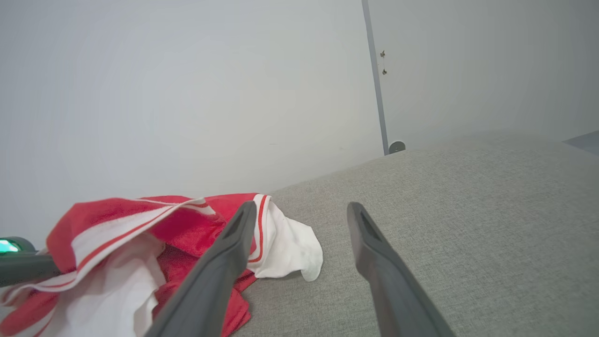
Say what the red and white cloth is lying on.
A grey, textured surface
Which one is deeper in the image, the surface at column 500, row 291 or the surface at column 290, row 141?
The surface at column 290, row 141.
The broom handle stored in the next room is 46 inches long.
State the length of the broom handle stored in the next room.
The broom handle is 46 inches long.
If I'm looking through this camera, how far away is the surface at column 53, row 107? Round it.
46 centimetres.
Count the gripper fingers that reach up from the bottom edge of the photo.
Two
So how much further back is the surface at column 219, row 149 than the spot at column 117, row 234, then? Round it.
37 centimetres.
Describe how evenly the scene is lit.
The scene is lit softly and fairly evenly, without harsh shadows.
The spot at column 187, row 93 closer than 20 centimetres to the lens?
No.
